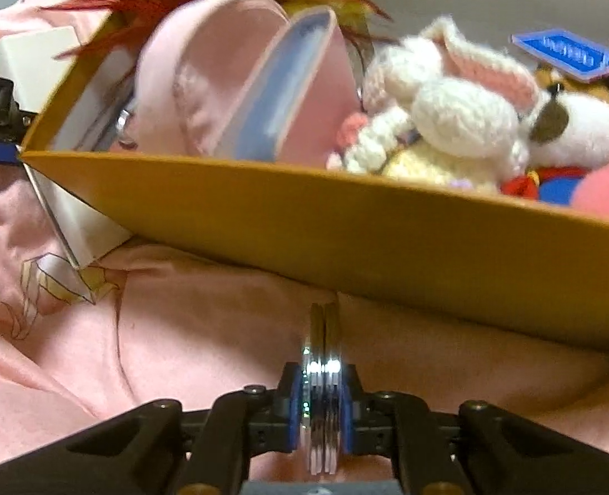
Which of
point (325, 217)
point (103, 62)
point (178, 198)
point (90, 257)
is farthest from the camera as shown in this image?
point (90, 257)

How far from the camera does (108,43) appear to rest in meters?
0.177

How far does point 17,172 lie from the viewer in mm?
215

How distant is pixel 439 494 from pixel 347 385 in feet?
0.177

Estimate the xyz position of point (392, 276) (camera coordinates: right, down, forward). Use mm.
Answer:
(32, 10, 151)

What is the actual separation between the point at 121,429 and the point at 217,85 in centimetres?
11.2

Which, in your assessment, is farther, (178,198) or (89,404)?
(89,404)

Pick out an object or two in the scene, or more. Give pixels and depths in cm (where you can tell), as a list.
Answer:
- mirror [324,374]
- pink pouch [218,79]: 13.6 cm

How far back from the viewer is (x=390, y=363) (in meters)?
0.173

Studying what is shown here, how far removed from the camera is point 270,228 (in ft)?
0.482

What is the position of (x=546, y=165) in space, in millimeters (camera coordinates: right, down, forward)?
(94, -34, 142)

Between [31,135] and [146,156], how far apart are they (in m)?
0.085

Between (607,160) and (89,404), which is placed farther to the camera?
(89,404)

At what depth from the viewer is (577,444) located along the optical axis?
58mm

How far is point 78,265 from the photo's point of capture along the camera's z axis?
226 millimetres

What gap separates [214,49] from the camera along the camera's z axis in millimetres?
133

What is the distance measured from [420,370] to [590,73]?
0.148 metres

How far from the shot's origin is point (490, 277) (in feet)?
0.397
